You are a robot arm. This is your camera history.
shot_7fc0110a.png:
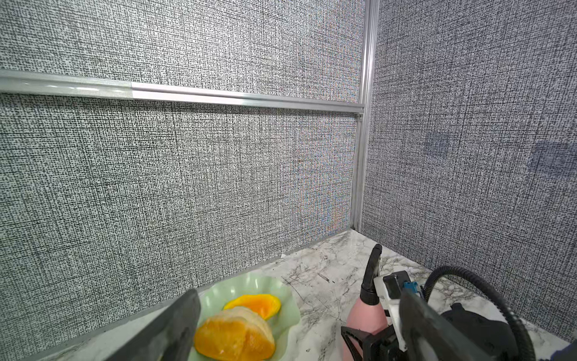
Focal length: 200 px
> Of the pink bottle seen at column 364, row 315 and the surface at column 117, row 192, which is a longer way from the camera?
surface at column 117, row 192
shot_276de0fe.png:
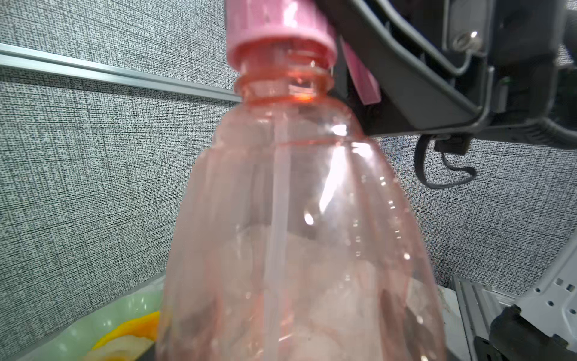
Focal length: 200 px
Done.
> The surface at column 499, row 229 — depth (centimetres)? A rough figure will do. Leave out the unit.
52
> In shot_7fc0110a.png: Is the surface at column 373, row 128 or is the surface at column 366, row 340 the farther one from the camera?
surface at column 373, row 128
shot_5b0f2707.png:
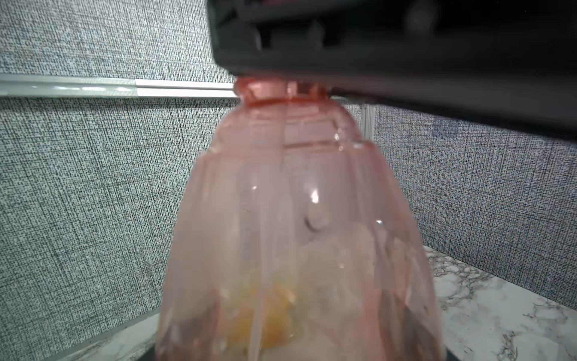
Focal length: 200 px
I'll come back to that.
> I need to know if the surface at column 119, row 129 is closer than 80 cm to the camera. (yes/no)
Yes.
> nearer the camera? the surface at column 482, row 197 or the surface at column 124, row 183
surface at column 124, row 183
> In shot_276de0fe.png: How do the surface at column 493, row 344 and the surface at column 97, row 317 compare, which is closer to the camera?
surface at column 493, row 344
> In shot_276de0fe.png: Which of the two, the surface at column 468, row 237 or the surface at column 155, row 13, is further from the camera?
surface at column 468, row 237
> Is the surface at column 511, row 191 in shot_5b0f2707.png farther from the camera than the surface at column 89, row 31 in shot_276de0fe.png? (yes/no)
Yes.
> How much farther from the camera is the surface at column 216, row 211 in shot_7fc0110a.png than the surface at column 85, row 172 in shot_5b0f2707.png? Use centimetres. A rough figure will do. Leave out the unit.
17
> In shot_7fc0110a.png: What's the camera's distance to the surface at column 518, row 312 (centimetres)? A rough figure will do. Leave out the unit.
50
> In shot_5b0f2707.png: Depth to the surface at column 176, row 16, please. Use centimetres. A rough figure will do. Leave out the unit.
41
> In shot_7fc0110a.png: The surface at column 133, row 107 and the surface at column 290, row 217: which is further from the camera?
surface at column 290, row 217
